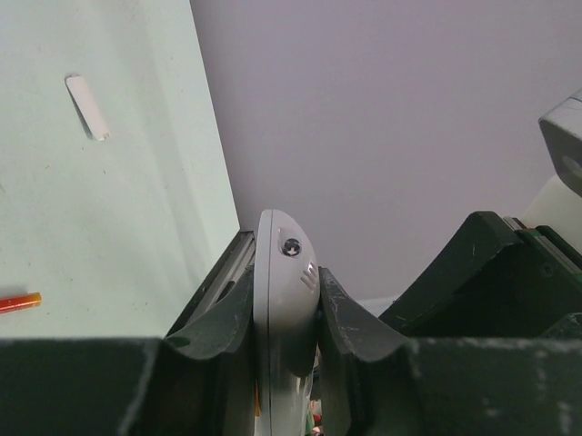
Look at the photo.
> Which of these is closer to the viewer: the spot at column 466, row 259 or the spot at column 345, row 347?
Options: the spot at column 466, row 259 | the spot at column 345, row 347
the spot at column 345, row 347
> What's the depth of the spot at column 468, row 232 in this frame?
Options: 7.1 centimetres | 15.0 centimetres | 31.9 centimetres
15.0 centimetres
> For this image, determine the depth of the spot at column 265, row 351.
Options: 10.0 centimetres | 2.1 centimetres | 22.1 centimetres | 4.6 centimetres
10.0 centimetres
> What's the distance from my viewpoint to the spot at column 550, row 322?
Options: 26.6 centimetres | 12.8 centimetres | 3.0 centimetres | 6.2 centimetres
12.8 centimetres
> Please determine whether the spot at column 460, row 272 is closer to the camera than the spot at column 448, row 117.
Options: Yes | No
Yes
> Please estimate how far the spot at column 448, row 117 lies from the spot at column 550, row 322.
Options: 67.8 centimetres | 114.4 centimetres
67.8 centimetres
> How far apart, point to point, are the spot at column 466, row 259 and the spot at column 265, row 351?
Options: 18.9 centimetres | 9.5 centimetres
9.5 centimetres
